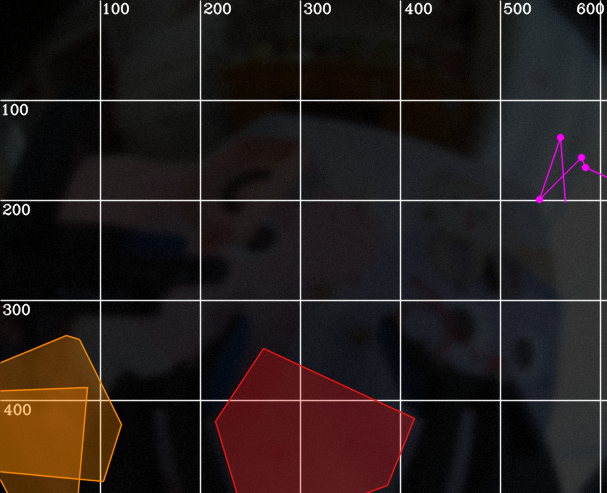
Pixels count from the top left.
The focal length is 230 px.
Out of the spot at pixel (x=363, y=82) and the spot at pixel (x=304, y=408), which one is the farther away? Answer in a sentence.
The spot at pixel (x=363, y=82) is further away.

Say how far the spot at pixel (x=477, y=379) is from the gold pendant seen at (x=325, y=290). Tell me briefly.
About 0.177 meters, straight-line.

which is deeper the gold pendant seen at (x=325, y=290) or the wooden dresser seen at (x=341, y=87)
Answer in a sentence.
That's the wooden dresser.

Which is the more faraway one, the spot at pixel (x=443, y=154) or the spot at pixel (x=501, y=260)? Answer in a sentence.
That's the spot at pixel (x=443, y=154).

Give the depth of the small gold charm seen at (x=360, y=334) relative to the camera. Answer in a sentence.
I'd estimate 0.208 meters.

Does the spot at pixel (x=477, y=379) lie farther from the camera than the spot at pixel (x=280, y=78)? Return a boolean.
False

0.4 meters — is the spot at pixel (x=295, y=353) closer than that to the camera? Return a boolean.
True

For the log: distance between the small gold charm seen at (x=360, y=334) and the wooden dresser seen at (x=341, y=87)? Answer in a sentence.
That's roughly 0.955 meters.

